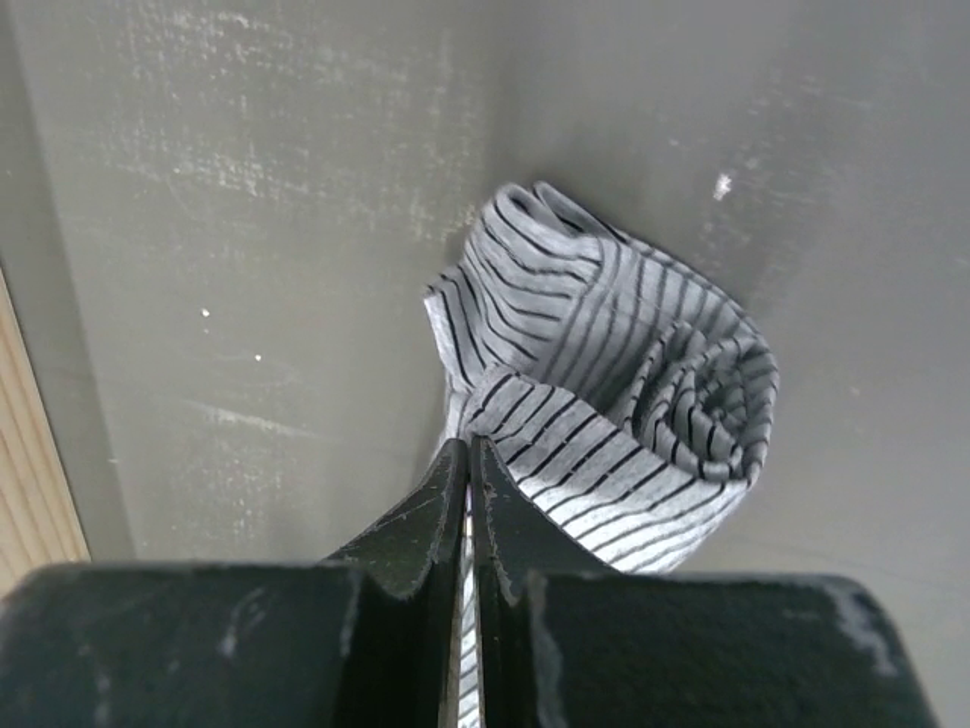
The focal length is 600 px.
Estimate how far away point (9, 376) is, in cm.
20.1
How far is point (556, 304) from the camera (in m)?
0.159
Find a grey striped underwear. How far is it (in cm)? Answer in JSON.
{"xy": [617, 382], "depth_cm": 16.6}
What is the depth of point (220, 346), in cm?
19.5
